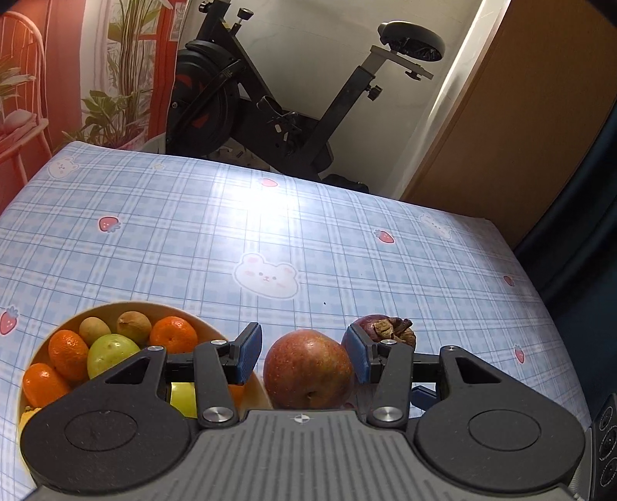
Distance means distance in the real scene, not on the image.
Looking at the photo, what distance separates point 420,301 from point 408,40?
2.279 feet

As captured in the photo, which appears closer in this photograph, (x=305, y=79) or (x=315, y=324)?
(x=315, y=324)

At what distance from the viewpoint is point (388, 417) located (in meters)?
0.059

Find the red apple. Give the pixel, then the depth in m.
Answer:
[308,370], 0.172 m

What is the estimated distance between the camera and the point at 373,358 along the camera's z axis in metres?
0.104

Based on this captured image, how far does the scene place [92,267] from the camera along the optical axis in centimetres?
22.5

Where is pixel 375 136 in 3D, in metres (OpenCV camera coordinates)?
(0.312, -0.530, 1.113)

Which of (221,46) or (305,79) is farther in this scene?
(305,79)

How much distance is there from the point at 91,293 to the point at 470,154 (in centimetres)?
66.1

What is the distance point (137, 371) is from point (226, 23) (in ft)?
3.592

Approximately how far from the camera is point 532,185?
46.8cm

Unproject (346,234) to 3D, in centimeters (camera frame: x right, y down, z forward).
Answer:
(5.7, -3.3, 36.3)

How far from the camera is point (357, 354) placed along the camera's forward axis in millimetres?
119

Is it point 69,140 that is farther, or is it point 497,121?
point 69,140

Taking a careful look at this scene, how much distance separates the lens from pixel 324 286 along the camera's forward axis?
0.296 meters

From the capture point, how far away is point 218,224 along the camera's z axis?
0.311m

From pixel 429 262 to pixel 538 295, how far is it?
29.9cm

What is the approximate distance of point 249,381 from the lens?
0.187 m
